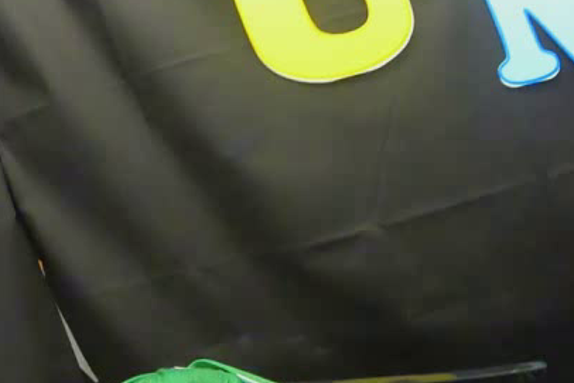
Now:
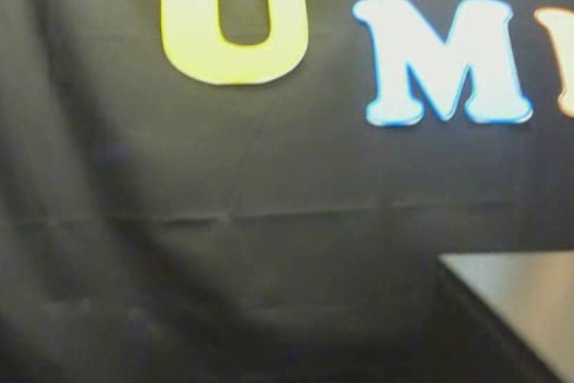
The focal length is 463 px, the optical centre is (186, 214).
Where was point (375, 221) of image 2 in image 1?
[532, 202]
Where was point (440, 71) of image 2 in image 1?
[562, 12]
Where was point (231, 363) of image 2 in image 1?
[407, 373]
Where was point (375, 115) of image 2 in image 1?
[510, 76]
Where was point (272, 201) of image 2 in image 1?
[422, 202]
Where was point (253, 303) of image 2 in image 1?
[422, 311]
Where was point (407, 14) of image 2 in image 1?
out of view
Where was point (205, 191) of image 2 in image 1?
[349, 206]
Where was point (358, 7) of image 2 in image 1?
out of view
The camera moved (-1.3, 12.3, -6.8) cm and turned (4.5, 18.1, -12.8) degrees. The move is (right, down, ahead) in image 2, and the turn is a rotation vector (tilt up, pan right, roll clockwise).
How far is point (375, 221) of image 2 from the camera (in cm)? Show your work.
Match in image 1: (532, 202)
Lens distortion: too large to triangulate
Depth by eye ≈ 82.9 cm
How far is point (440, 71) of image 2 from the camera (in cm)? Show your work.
Match in image 1: (562, 12)
Lens distortion: too large to triangulate
Depth by eye ≈ 77.2 cm
